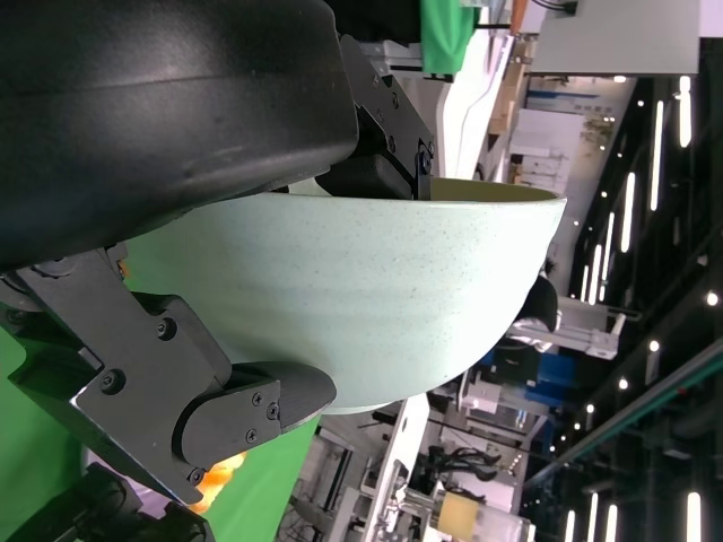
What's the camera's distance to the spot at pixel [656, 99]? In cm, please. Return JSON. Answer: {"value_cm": 502}
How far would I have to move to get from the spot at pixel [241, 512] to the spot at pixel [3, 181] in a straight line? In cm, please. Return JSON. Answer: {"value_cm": 64}
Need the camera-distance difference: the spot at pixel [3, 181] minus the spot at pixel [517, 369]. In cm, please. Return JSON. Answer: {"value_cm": -320}
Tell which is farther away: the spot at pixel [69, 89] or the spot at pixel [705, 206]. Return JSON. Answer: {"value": "spot at pixel [705, 206]"}
